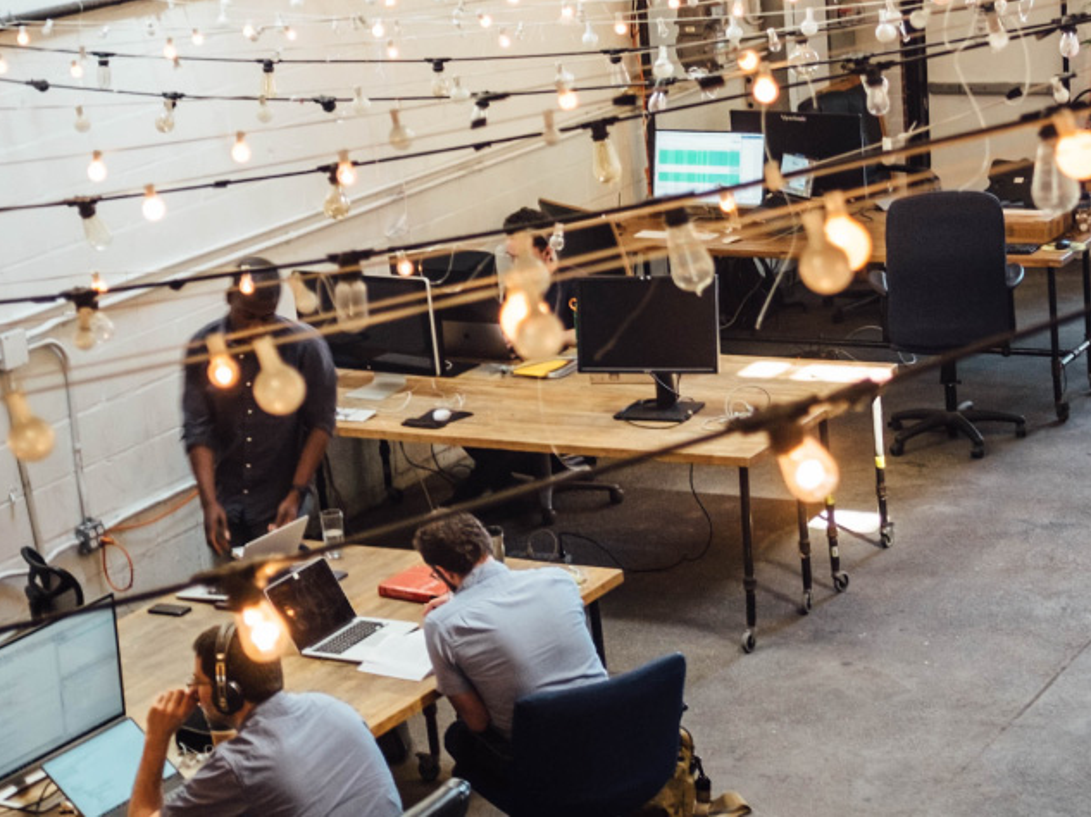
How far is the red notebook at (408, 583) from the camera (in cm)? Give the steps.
Opposite edges: (377, 594), (432, 569)
Physical size ≈ 16.5 cm
Apparent size = √((432 - 377)² + (594 - 569)²) = 60 px
Focal length ≈ 2120 px
Distance = focal length · physical size / apparent size = 2120 · 16.5 / 60 = 583.0 cm
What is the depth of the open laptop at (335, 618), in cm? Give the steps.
Opposite edges: (311, 559), (370, 653)
Physical size ≈ 29.2 cm
Apparent size = √((370 - 311)² + (653 - 559)²) = 111 px
Distance = focal length · physical size / apparent size = 2120 · 29.2 / 111 = 557.7 cm
